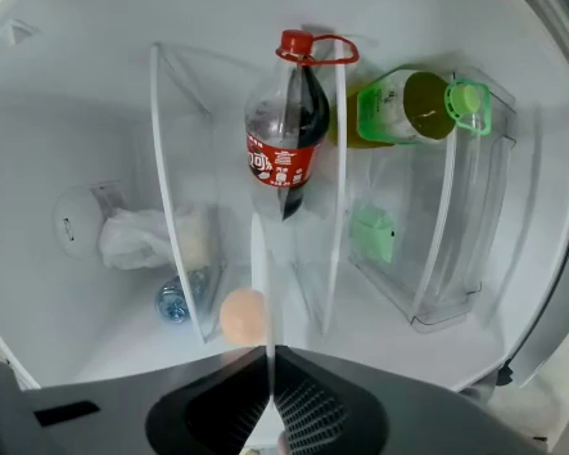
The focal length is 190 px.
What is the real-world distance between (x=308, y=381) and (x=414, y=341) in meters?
0.306

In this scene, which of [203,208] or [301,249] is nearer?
[203,208]

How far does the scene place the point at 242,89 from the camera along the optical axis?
1.000 feet

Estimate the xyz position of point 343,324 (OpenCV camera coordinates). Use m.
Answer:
(0.105, 0.166, 0.305)

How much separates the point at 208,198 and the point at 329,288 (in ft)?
1.196

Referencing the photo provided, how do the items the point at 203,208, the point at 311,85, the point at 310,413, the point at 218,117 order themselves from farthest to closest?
1. the point at 218,117
2. the point at 203,208
3. the point at 311,85
4. the point at 310,413

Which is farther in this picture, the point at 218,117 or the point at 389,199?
the point at 389,199

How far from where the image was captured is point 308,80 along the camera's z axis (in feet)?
0.615

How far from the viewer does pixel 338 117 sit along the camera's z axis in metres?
0.204

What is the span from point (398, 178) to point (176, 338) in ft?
2.049

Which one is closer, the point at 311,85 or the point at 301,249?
the point at 311,85

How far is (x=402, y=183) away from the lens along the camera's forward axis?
0.497 meters

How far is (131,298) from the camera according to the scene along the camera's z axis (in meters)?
0.339

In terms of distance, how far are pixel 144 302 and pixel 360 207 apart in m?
0.541

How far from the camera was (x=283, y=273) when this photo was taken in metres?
0.475

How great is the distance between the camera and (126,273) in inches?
13.32

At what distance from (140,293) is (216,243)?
21.9 centimetres

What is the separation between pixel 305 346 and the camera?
0.849 ft

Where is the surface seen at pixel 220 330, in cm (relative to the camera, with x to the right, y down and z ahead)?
(-10.7, 17.1, 28.5)

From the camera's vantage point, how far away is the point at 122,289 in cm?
31.8

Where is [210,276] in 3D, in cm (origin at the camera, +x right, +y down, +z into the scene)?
(-16.3, 10.6, 39.7)

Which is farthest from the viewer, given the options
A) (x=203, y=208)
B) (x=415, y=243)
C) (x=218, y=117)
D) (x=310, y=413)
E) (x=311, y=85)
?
(x=415, y=243)

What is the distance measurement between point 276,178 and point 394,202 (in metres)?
0.398
